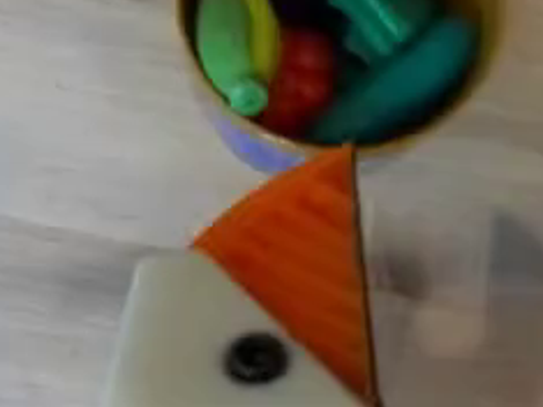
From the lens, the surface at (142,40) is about 0.455 metres away.
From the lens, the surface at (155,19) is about 0.459 metres away.
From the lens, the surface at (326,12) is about 0.406 metres away.
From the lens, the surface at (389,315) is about 0.428 metres away.
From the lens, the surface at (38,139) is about 0.438 metres away.
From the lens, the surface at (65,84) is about 0.447 metres away.
